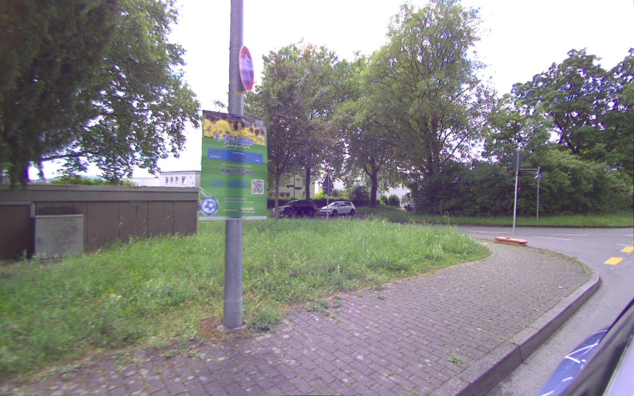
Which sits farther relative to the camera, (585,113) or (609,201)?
(585,113)

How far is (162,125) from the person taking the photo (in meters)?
24.2

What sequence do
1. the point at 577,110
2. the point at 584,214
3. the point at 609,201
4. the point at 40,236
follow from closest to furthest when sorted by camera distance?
the point at 40,236 → the point at 584,214 → the point at 609,201 → the point at 577,110

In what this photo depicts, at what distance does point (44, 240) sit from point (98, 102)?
9.85ft

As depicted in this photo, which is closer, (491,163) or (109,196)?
(109,196)

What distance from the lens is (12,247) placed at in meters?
6.60

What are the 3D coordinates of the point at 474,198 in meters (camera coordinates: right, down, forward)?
(12.17, 0.29, 24.73)

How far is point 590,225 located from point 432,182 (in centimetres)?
1028

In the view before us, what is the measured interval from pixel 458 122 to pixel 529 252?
1483 centimetres

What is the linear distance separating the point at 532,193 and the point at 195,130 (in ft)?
77.9

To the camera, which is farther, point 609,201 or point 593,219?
point 609,201

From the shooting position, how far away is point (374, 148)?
2988 centimetres

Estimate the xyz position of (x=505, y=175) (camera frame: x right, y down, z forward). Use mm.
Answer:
(12434, -1165, 21131)

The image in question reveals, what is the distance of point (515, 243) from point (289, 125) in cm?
885

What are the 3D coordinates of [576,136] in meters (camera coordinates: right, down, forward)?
(23.19, -4.89, 28.86)

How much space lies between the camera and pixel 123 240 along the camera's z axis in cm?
613

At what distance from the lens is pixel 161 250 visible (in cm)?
642

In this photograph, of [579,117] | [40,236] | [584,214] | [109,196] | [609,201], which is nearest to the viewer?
[40,236]

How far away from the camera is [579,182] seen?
2208 cm

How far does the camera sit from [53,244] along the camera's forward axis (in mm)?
6737

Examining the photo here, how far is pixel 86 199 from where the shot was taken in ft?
24.1

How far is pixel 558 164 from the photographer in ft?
71.6

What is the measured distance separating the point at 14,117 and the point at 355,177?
45.6 meters
